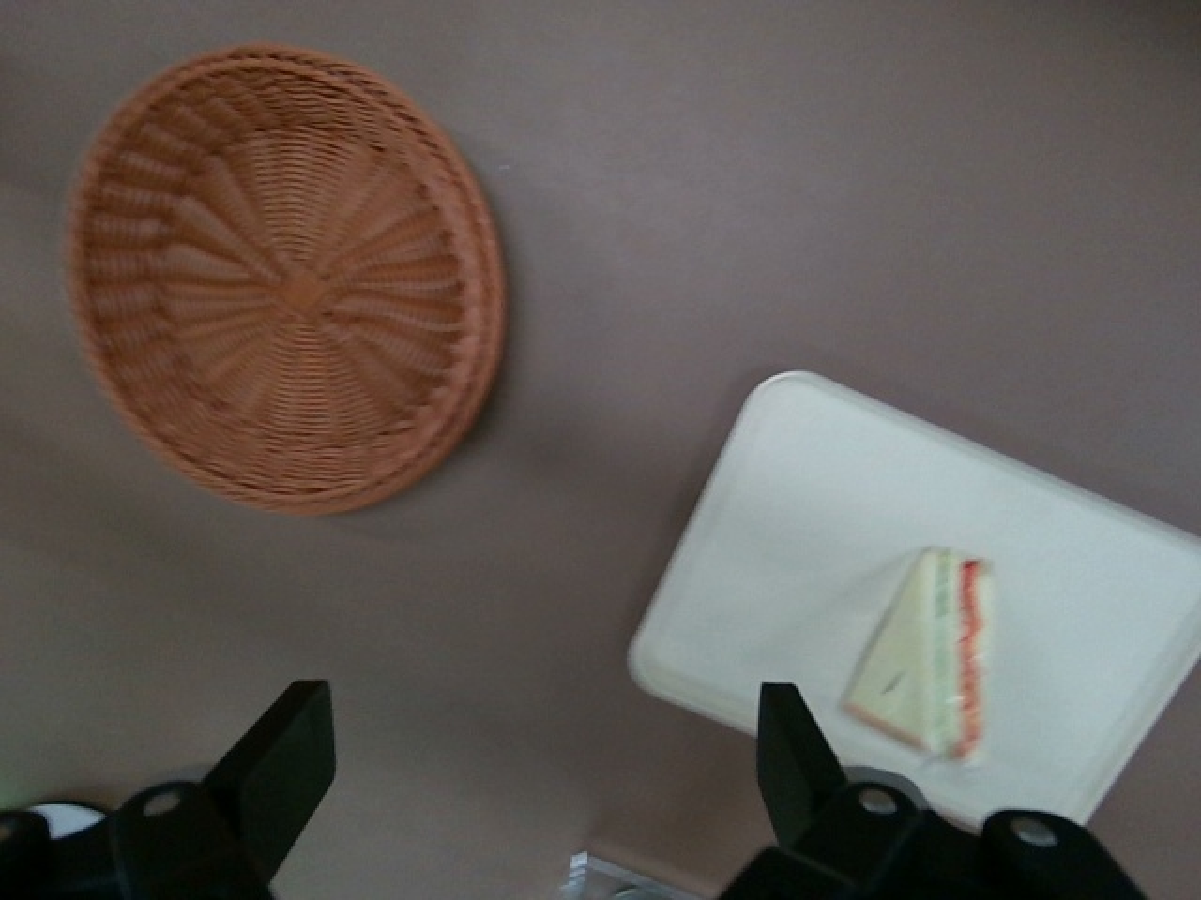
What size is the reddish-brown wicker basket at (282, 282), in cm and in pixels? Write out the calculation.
Actual size ≈ 28.9 cm
Opposite edges: (155, 79), (420, 477)
Size in the image = √((420 − 155)² + (477 − 79)²) = 478 px
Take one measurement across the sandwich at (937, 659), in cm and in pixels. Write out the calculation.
Actual size ≈ 15.0 cm
Opposite edges: (903, 742), (977, 562)
Size in the image = √((977 − 903)² + (742 − 562)²) = 195 px
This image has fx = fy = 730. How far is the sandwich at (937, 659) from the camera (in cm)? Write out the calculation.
Depth = focal length × actual size / size in the image = 730 × 15.0 / 195 = 56.2 cm
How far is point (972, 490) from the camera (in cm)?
51.5
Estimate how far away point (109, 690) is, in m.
0.597
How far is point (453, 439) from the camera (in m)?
0.475
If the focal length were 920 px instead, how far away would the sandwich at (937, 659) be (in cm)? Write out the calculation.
Depth = focal length × actual size / size in the image = 920 × 15.0 / 195 = 70.8 cm
